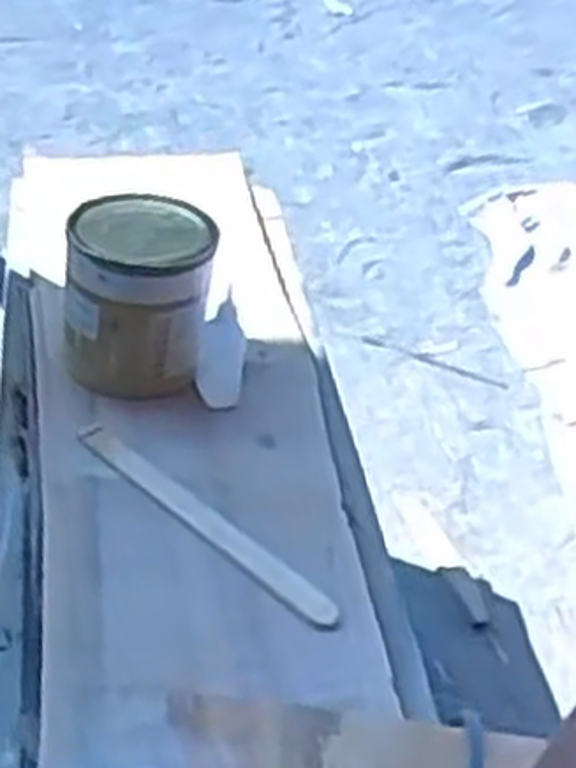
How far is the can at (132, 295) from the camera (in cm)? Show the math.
Edge pixels: (141, 193), (141, 398)
Real size ≈ 14.2 cm
Size in the image = 398 - 193 = 205 px
Focal length ≈ 1290 px
Distance = focal length × real size / size in the image = 1290 × 14.2 / 205 = 89.4 cm
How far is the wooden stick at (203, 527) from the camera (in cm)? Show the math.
Edge pixels: (83, 429), (338, 623)
Real size ≈ 20.1 cm
Size in the image = √((338 - 83)² + (623 - 429)²) = 320 px
Distance = focal length × real size / size in the image = 1290 × 20.1 / 320 = 81.0 cm
